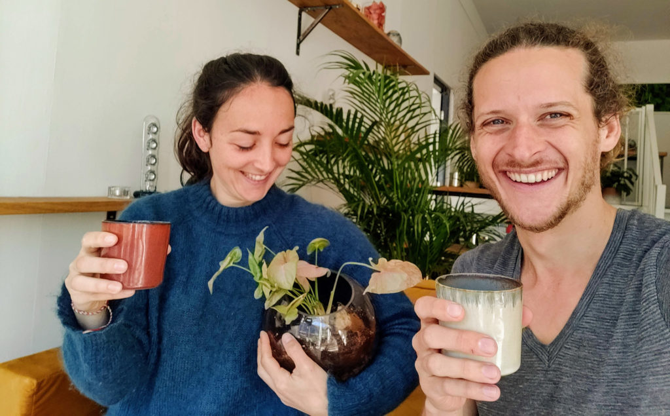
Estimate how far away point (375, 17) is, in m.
3.046
